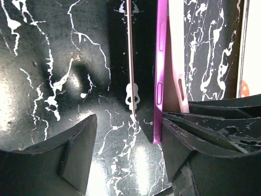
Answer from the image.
> Distance from camera to pixel [246, 14] minus distance to pixel [17, 22]: what is it? Use centimeters. Round it.
10 centimetres.
> Tell me the distance between pixel [246, 14] and the pink case at [177, 69]. Use centimeters. Round it.
20 centimetres.
> Depth estimate for the pink case at [177, 69], please. Use centimeters. Round it.
12 centimetres.
